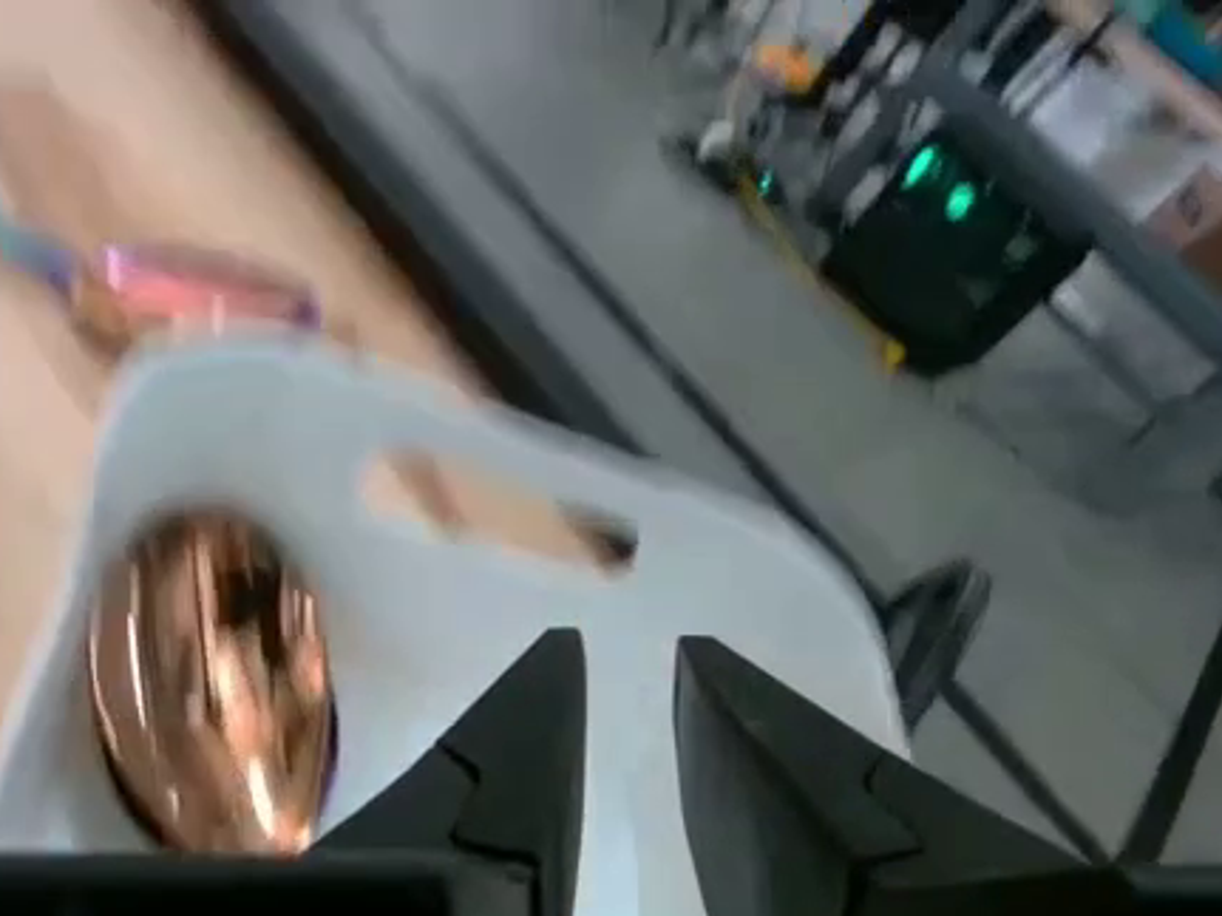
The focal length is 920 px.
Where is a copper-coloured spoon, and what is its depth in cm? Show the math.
Pixel: (211, 682)
Endpoints: (94, 702), (328, 673)
Size in the image = √((328 - 94)² + (702 - 673)²) = 236 px
True size ≈ 4.1 cm
Depth = focal length × true size / size in the image = 920 × 4.1 / 236 = 16.0 cm
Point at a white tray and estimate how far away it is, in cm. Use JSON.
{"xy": [253, 423], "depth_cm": 15.5}
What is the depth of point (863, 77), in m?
3.016
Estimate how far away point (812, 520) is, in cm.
191.9
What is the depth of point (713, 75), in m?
3.241
